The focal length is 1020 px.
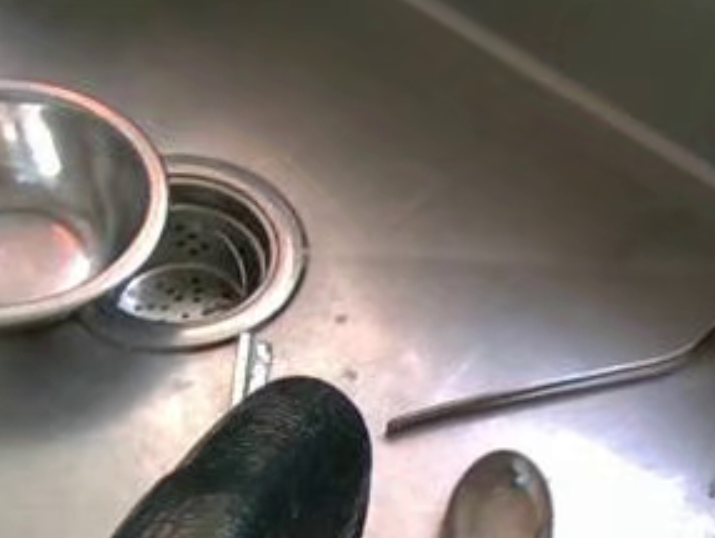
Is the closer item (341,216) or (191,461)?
(191,461)

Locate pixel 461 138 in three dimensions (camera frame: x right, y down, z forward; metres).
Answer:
(0.052, -0.064, 0.503)

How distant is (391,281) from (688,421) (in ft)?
0.47

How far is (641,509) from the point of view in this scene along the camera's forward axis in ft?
1.25

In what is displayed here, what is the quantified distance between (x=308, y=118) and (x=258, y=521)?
0.44 meters

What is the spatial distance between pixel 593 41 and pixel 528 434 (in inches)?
8.28

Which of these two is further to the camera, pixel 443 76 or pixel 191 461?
pixel 443 76

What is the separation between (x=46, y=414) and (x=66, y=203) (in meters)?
0.09

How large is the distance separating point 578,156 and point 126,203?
8.49 inches

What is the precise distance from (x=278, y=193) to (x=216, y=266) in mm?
46

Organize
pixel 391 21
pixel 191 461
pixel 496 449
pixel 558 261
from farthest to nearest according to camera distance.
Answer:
pixel 391 21 → pixel 558 261 → pixel 496 449 → pixel 191 461

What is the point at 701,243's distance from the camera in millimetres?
467

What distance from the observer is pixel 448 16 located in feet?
1.80

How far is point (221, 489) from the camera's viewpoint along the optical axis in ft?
0.25

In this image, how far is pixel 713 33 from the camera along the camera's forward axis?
44.8cm

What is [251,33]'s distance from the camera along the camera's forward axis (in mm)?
537

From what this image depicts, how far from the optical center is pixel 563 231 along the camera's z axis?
470mm

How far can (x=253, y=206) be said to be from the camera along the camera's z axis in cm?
47.1

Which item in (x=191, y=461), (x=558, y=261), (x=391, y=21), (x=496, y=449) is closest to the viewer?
(x=191, y=461)

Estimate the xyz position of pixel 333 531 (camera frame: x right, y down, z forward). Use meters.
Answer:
(-0.002, 0.023, 0.089)

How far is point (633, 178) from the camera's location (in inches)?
19.32

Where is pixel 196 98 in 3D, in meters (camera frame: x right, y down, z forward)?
(-0.075, -0.080, 0.511)

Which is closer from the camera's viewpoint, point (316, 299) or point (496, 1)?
point (316, 299)
